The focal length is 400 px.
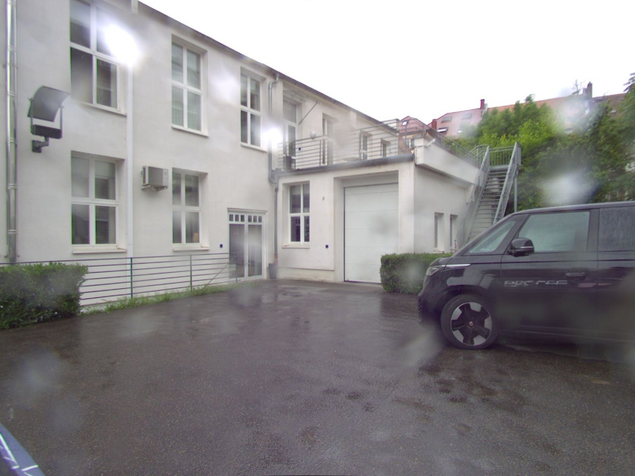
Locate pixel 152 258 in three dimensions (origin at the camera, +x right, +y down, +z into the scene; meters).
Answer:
(-4.72, 0.56, 11.22)

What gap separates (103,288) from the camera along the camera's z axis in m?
10.1

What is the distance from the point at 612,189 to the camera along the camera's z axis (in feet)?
47.8

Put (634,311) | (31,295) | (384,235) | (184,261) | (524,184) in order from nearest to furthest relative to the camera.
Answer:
(634,311)
(31,295)
(184,261)
(384,235)
(524,184)

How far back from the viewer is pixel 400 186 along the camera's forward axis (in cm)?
1238

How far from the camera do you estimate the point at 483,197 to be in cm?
1919

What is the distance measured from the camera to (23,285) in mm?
6254

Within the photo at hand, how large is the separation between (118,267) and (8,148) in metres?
3.57

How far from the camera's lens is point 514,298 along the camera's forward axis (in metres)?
5.04

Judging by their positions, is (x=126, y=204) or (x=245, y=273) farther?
(x=245, y=273)

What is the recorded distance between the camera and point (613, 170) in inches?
593

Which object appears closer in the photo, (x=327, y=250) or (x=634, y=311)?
(x=634, y=311)

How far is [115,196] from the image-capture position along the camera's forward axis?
10.8m

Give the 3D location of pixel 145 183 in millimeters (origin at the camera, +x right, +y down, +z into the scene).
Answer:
(-4680, -1437, 10685)

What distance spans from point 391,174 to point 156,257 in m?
7.78

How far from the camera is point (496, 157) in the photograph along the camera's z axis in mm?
20764

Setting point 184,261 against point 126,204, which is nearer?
point 126,204

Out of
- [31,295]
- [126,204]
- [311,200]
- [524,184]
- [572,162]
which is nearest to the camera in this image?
[31,295]

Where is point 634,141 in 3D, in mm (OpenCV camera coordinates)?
(12288, -3626, 15539)

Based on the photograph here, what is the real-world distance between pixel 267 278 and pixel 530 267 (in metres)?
11.3

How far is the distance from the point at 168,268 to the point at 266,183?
17.0ft

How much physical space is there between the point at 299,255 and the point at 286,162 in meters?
3.63

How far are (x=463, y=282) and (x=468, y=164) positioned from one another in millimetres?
12250
